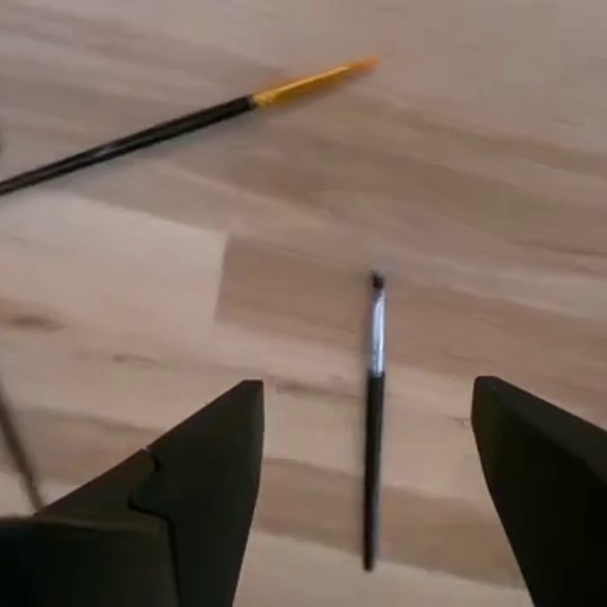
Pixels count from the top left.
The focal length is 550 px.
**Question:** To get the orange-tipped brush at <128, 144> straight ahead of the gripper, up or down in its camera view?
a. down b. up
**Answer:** b. up

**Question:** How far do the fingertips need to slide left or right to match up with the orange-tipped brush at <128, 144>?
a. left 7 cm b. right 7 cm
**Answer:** a. left 7 cm

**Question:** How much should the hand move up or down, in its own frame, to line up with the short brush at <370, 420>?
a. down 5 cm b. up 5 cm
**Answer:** a. down 5 cm

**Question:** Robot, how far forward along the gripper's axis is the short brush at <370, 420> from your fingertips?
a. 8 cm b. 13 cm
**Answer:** a. 8 cm

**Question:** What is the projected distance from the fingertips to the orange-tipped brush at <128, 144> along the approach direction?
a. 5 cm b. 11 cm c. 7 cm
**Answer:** c. 7 cm

